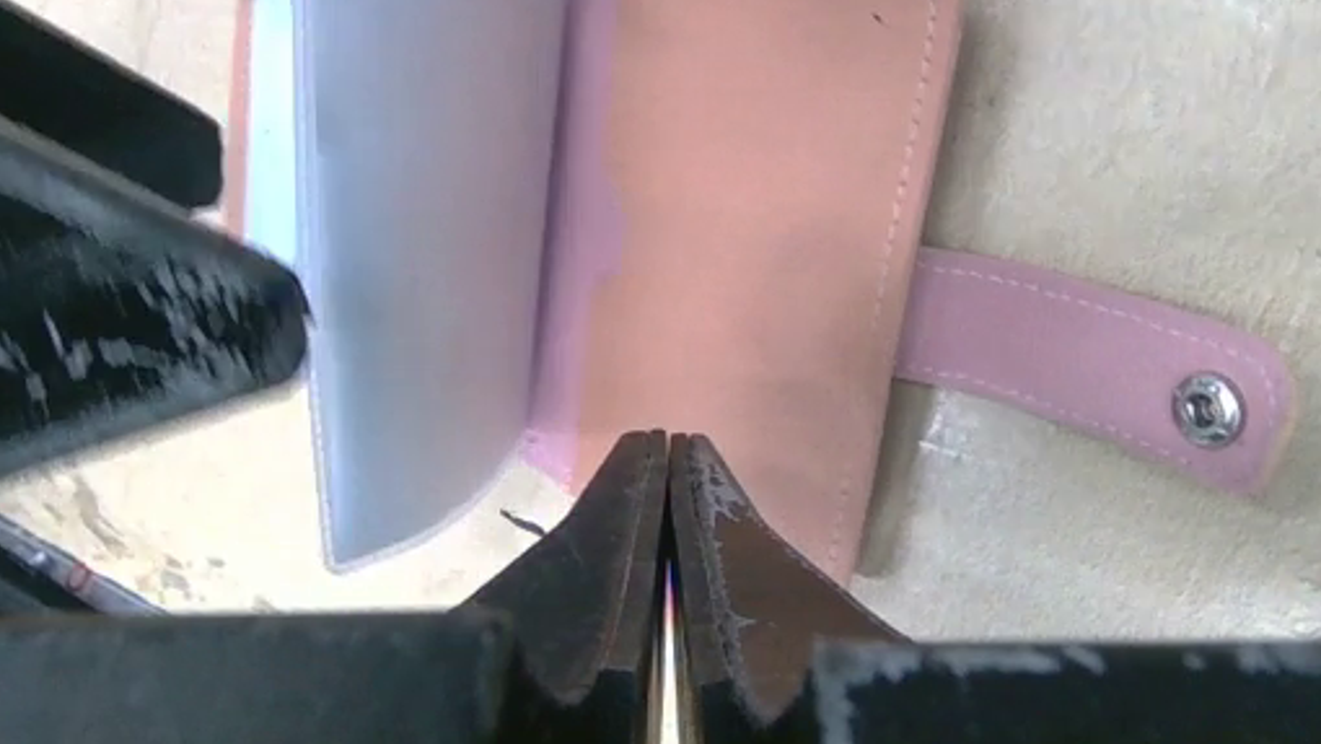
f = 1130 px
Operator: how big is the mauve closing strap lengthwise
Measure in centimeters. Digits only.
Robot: 5.6
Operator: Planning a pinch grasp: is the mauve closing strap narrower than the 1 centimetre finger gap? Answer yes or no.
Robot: No
